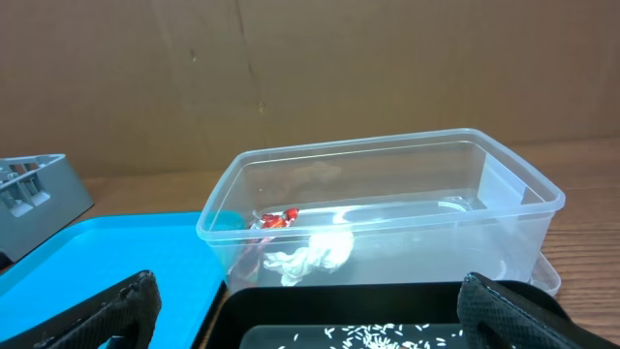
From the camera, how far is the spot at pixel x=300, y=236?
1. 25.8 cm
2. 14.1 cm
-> 1
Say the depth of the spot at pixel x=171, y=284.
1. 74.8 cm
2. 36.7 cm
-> 2
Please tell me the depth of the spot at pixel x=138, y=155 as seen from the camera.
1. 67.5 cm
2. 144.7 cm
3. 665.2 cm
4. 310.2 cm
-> 1
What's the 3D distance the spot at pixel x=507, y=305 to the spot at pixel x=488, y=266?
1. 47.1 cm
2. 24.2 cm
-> 2
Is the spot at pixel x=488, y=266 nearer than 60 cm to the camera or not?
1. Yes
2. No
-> 1
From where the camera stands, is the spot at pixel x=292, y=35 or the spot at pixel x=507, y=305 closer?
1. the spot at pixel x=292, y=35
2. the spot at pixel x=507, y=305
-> 2
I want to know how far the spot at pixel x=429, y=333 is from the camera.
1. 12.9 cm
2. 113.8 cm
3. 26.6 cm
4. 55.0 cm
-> 3
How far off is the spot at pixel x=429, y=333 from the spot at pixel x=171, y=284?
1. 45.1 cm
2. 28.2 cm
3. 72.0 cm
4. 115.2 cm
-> 2
